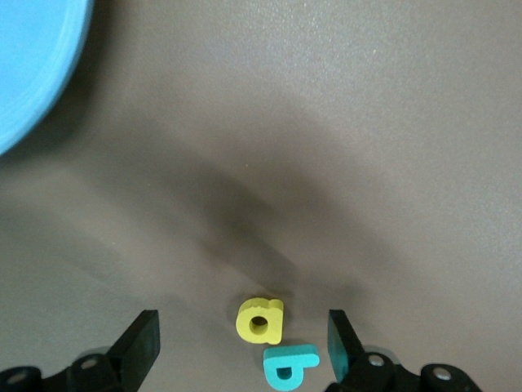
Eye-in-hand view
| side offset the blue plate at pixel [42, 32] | left by 7.7 centimetres |
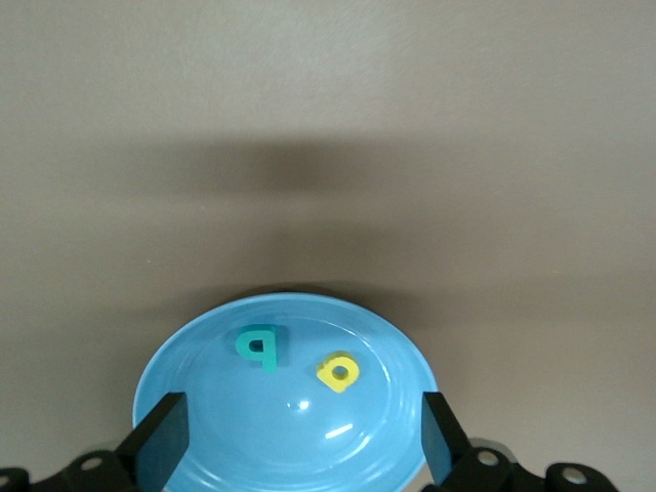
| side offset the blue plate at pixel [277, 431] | left by 2.9 centimetres |
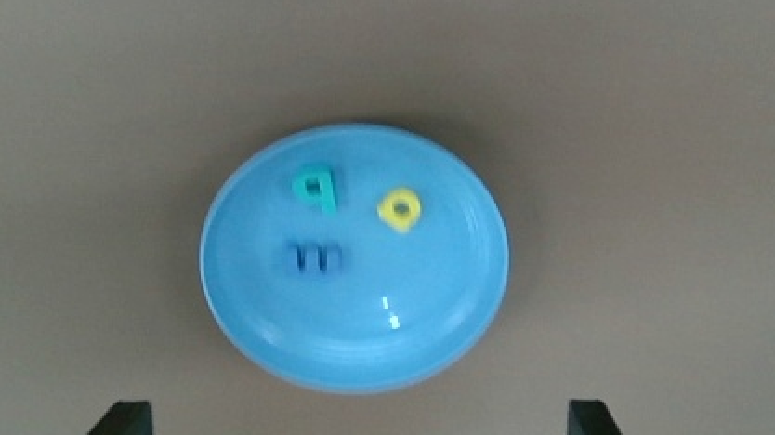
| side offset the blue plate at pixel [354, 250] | left by 2.6 centimetres |
